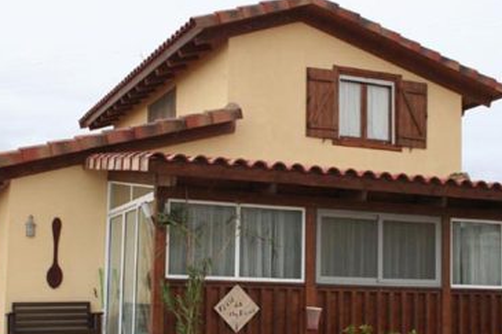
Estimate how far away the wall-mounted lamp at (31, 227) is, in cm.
1249.2
